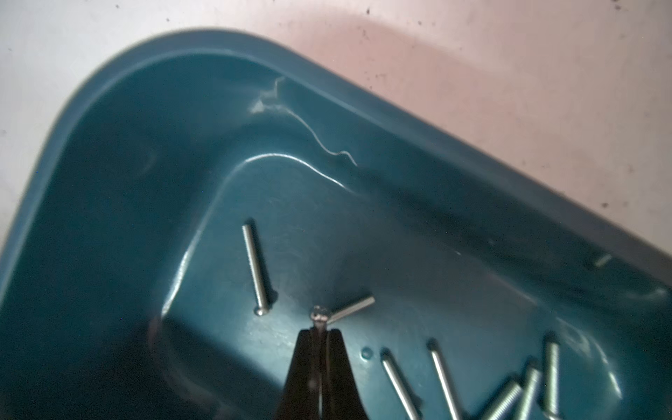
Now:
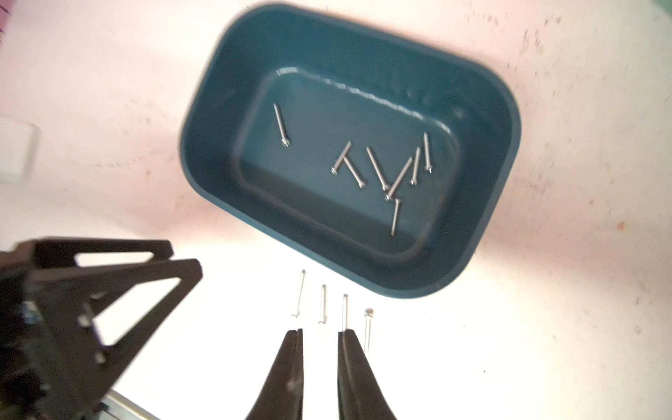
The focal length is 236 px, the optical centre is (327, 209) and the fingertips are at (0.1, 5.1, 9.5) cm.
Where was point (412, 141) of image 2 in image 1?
[521, 346]
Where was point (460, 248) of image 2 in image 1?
out of view
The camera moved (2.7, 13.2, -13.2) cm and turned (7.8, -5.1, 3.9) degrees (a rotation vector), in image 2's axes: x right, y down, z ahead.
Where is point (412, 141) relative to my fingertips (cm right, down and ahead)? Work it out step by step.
Same point in image 1: (521, 346)
Lens distortion: small
Without the rotation = (521, 346) rotated by (-7.8, 5.1, -3.9) degrees = (594, 391)
Parallax in y = 391 - 141 = 250 px
Pixels from centre = 391 - 209 = 182 px
Depth = (focal length · move down - pixels from centre · move ahead) / parallax = (236 · 13.2 - 182 · (-13.2)) / 250 = (3115.2 - (-2402.4)) / 250 = 5517.6 / 250 = 22.1 cm
Right of the camera ≈ 8.0 cm
Down from the camera ≈ -6.0 cm
From the fingertips = (right, down, depth) - fingertips = (8.0, -6.0, 22.1) - (0.1, 5.1, 9.5) = (7.9, -11.1, 12.6) cm
Would closing now pinch that exact spot? no
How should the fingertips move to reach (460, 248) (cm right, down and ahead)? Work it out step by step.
Same point in image 1: out of view, so can't triangulate
Depth by eye ≈ 16.3 cm
Right of the camera ≈ 9.2 cm
Down from the camera ≈ 2.5 cm
From the fingertips = (right, down, depth) - fingertips = (9.2, 2.5, 16.3) - (0.1, 5.1, 9.5) = (9.1, -2.6, 6.8) cm
Would closing now pinch that exact spot? no
